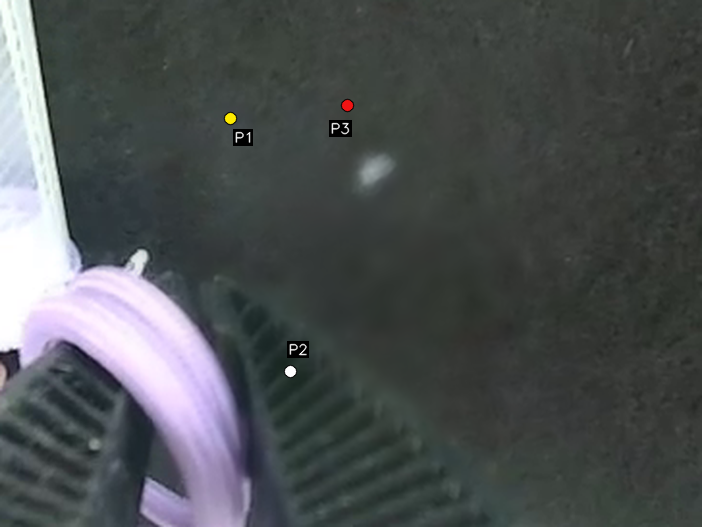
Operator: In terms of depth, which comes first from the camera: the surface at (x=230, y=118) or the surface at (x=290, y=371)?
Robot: The surface at (x=290, y=371).
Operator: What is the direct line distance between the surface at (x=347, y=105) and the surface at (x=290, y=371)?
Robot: 7.2 centimeters.
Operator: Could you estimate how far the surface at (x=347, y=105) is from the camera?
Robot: 16.8 centimeters.
